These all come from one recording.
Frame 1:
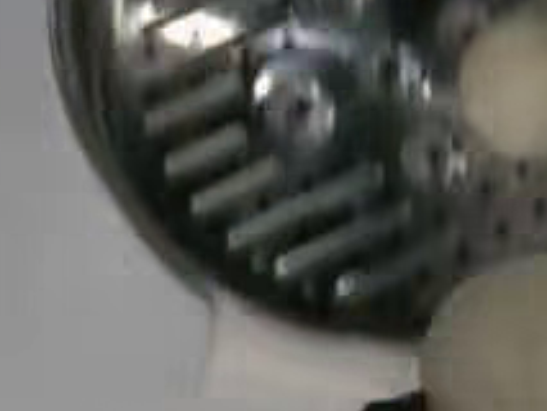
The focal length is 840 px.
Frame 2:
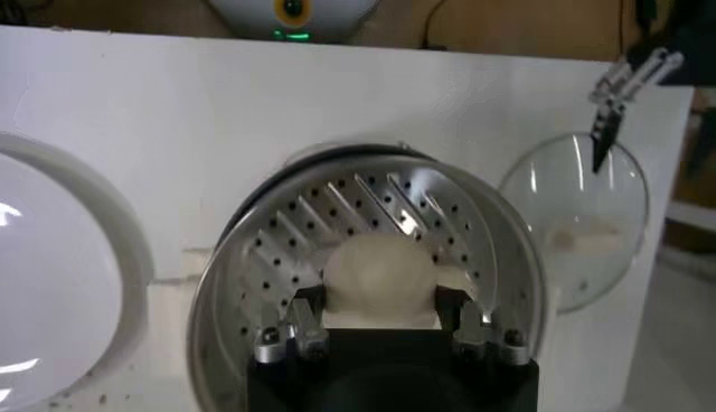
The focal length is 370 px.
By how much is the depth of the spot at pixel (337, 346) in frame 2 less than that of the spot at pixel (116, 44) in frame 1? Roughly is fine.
27 centimetres
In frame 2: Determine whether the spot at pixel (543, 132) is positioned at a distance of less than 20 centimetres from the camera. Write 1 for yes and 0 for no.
0
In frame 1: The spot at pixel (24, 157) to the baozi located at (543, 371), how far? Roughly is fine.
approximately 45 centimetres
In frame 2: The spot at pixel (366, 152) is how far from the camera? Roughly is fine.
approximately 31 centimetres
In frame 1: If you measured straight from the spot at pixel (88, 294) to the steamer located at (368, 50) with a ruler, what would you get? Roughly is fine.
approximately 25 centimetres
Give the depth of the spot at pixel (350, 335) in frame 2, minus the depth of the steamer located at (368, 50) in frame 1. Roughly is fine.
-29 centimetres
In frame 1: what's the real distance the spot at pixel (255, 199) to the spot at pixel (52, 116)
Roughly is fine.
approximately 21 centimetres
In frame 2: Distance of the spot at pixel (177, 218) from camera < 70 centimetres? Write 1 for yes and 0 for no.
1
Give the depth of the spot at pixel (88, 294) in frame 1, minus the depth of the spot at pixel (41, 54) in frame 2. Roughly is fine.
19 centimetres
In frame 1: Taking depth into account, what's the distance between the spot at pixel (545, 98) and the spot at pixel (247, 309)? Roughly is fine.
approximately 17 centimetres
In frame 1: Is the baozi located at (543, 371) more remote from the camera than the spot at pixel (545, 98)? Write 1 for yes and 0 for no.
0
